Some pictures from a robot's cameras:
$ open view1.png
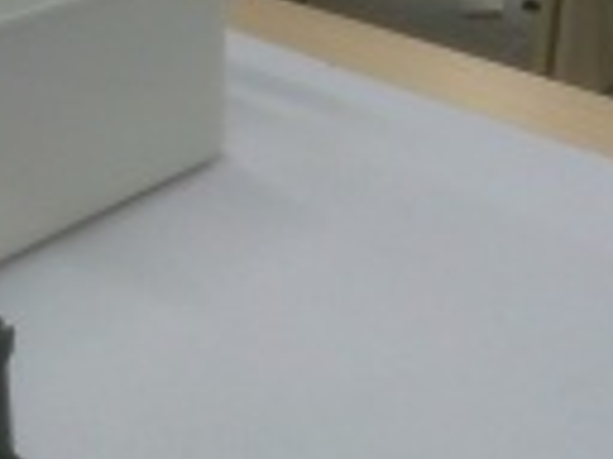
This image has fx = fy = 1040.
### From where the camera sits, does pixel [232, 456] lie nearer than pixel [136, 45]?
Yes.

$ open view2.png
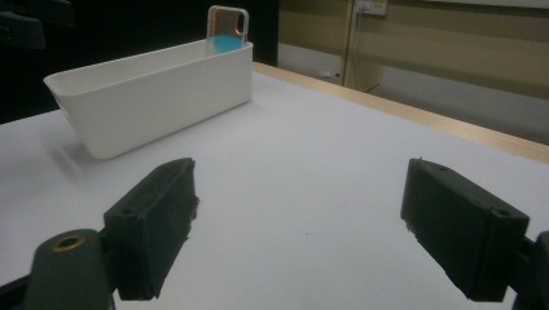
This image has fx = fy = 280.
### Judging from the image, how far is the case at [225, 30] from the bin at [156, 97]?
18.2 cm.

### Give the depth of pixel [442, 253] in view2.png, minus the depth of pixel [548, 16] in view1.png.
-175.3 cm.

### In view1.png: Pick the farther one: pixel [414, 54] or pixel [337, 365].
Pixel [414, 54].

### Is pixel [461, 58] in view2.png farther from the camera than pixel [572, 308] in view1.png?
Yes.

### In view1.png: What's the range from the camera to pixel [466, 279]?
38.9 cm.

